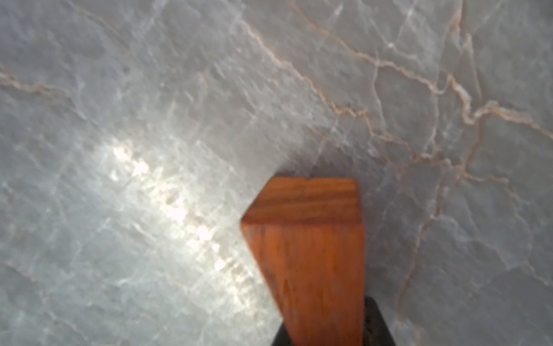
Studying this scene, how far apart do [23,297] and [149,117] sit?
0.245 feet

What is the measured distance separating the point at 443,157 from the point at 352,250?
0.039 meters

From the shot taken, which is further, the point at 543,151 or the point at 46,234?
the point at 46,234

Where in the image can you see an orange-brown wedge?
[307, 248]

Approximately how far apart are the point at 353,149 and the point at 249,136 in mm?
29

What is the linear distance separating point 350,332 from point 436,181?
43 mm

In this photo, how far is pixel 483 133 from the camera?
0.072 metres

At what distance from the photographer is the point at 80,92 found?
0.094 meters

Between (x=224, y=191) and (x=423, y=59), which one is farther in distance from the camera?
(x=224, y=191)

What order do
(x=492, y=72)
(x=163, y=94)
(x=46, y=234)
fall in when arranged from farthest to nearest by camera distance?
(x=46, y=234), (x=163, y=94), (x=492, y=72)

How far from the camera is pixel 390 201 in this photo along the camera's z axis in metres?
0.083

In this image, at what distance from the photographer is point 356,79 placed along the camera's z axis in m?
0.076

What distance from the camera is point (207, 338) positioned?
0.107 m

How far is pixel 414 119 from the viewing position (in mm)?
75

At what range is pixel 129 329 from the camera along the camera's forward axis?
112 millimetres

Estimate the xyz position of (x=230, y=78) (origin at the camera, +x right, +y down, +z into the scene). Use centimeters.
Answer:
(-1.2, -2.4, 8.3)

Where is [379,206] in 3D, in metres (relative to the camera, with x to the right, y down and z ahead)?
(0.030, 0.009, 0.084)

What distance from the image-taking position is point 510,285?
0.081 meters
